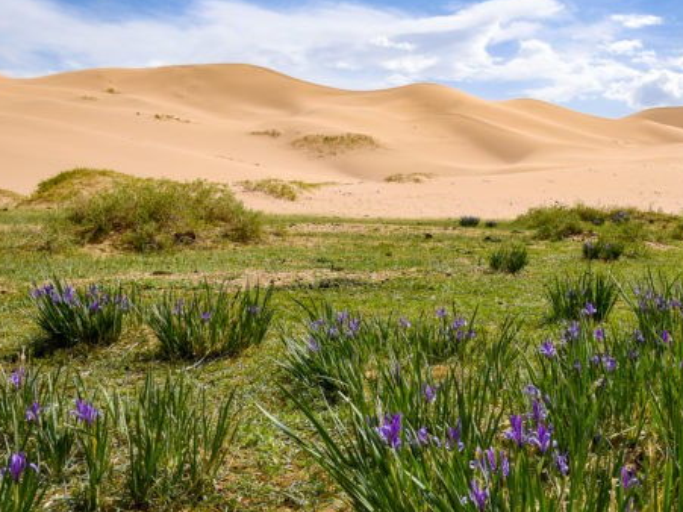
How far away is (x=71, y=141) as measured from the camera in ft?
162

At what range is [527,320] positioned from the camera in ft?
18.0

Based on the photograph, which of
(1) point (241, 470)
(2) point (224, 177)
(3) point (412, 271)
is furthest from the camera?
(2) point (224, 177)

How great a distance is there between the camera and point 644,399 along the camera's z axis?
8.45ft

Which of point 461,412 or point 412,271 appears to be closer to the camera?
point 461,412

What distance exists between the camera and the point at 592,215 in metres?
15.4

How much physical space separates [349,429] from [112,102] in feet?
269

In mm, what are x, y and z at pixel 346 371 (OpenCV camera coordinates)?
(28, 523, 2916)

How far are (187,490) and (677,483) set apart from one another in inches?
70.5

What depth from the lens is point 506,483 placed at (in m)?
1.81

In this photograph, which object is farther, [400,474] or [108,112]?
[108,112]

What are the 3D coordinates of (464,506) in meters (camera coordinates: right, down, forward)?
(0.33, 0.68, 1.70)

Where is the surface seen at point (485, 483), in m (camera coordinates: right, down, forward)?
(0.45, 0.71, 1.93)

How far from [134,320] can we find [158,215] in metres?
7.75

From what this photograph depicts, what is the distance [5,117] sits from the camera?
5745 cm

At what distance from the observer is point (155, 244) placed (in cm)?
1205

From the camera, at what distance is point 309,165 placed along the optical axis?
197 feet

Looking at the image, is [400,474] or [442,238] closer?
[400,474]

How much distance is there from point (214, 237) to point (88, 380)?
894 cm

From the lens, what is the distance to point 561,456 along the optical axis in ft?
6.25

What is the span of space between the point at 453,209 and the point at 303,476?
892 inches

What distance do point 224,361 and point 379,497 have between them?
2718mm

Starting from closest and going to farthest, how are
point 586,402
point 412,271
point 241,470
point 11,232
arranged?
point 586,402, point 241,470, point 412,271, point 11,232
